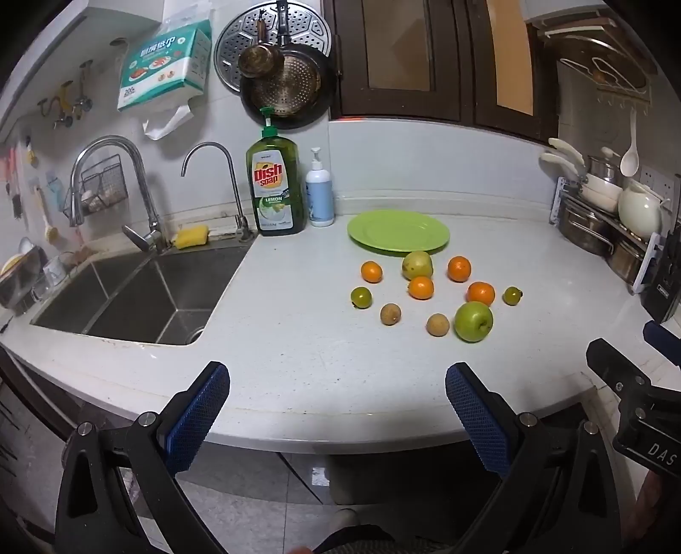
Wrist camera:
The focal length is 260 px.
closest between pixel [183, 175] and pixel [241, 375] = pixel [241, 375]
pixel [293, 341] depth (mm) = 320
estimated depth of pixel [369, 82] (mm) = 541
